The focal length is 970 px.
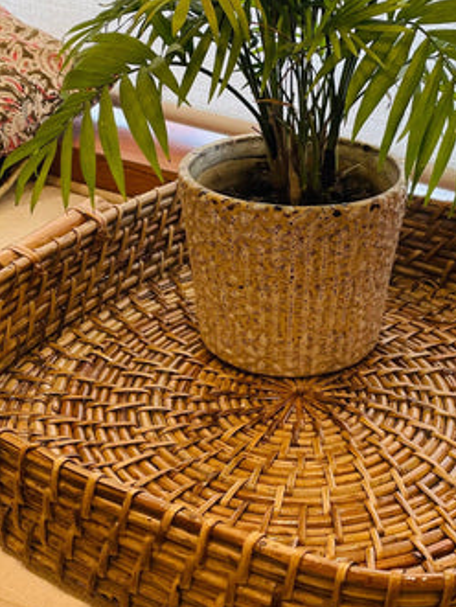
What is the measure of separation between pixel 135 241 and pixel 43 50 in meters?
0.45

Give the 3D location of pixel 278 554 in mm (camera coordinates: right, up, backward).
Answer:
(27, -132, -529)

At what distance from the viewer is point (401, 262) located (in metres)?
0.94

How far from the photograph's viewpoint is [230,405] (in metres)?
0.76

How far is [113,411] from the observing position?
2.47 feet

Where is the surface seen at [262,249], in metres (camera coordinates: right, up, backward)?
(0.02, 0.04, -0.71)

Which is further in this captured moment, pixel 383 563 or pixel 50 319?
pixel 50 319

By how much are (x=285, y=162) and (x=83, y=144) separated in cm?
16

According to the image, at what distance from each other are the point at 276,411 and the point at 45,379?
188mm

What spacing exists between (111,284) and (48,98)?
0.42 m

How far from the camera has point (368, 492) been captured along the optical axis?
2.19 ft

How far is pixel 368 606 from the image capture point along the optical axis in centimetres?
53

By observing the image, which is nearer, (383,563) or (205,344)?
(383,563)

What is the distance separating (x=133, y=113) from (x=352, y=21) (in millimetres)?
158

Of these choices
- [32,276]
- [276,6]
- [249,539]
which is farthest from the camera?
[32,276]

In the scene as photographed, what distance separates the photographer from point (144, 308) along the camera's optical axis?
0.89 meters

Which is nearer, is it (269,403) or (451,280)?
(269,403)

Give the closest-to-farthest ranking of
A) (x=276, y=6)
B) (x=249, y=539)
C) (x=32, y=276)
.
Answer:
(x=249, y=539) → (x=276, y=6) → (x=32, y=276)

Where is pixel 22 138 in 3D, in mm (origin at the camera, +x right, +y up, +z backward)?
(-255, 205, -1202)

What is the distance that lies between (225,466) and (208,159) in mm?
248

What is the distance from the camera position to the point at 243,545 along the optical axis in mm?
537

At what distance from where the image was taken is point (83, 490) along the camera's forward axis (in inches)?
23.1

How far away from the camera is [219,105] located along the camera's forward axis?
1282 mm
